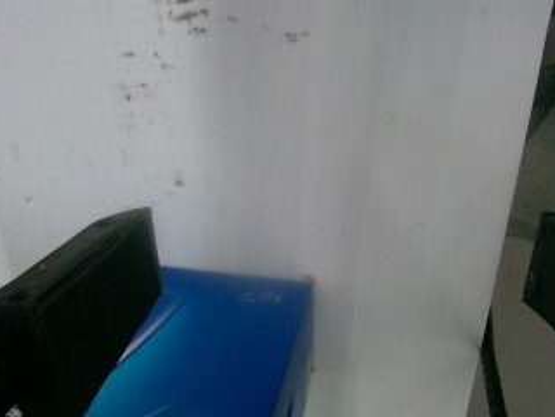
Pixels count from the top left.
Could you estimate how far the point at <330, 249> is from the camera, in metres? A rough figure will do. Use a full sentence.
The range from the camera to the point at <330, 249> is 0.30 m.

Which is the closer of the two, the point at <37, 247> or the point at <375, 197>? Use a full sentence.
Between the point at <37, 247> and the point at <375, 197>, the lens is nearest to the point at <375, 197>.

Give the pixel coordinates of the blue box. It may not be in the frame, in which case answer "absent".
<214, 346>

